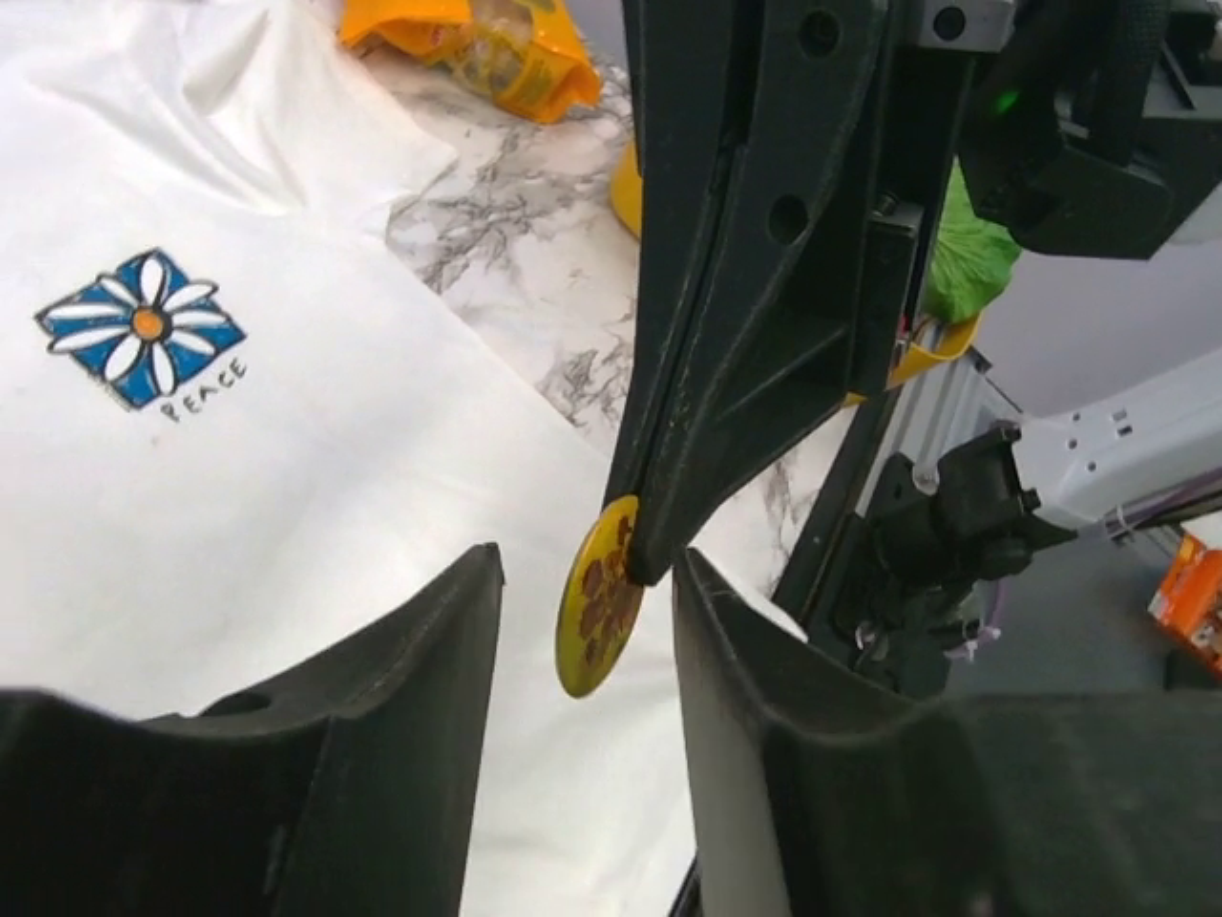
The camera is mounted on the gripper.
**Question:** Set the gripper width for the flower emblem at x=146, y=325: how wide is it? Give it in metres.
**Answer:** 0.081 m

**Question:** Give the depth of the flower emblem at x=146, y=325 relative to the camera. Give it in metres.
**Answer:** 0.393 m

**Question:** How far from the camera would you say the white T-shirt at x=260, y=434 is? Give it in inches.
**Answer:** 15.7 in

